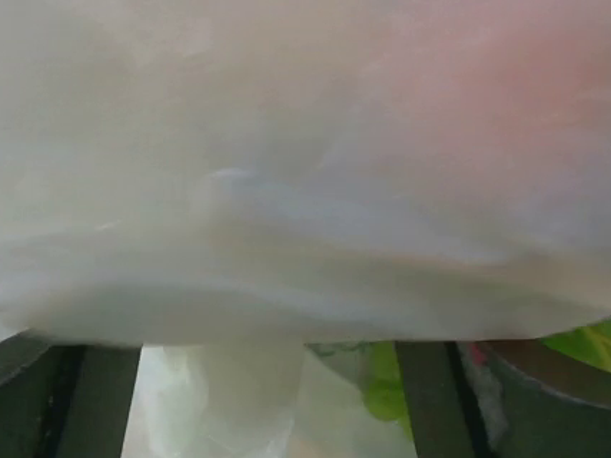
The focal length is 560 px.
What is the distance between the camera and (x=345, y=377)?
0.241 metres

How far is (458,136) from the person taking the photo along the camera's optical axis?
0.116m

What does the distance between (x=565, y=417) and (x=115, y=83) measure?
0.345 feet

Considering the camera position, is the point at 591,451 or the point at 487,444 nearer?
the point at 591,451

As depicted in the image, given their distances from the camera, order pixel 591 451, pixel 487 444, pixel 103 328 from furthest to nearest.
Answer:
pixel 103 328 → pixel 487 444 → pixel 591 451

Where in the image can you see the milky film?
(278, 143)

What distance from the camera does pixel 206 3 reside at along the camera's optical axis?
0.398 feet

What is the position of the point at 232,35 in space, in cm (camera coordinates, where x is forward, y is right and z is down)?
(12.0, -1.6, -4.2)

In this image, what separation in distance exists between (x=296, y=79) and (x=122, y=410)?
0.082m

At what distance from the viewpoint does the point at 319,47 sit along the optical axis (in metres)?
0.119

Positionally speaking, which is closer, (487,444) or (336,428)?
(487,444)

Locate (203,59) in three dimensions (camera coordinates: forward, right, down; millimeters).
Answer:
(120, -22, -37)

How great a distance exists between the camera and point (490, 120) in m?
0.117

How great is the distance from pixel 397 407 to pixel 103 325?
157mm

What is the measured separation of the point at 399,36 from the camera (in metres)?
0.120

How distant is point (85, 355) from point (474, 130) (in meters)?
0.087

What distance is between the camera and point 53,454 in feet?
0.281

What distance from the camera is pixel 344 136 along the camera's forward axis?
0.384 ft
